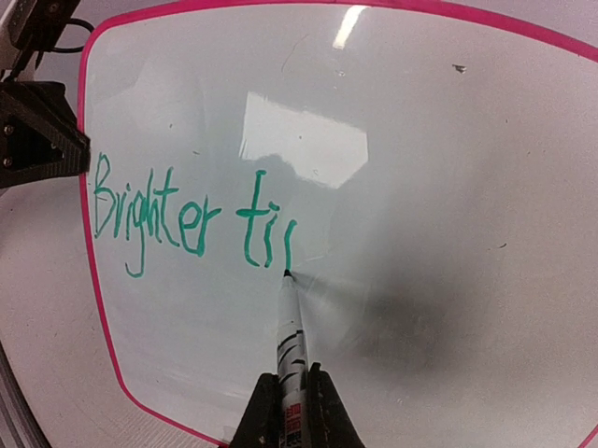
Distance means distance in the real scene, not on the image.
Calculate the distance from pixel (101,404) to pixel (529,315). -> 34.1 cm.
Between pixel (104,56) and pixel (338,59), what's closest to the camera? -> Pixel (338,59).
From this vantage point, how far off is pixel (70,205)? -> 40.1 cm.
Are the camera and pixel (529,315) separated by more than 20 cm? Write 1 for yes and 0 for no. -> 0
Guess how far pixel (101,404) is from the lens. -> 24.0 cm.
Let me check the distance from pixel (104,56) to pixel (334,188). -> 13.5 cm.
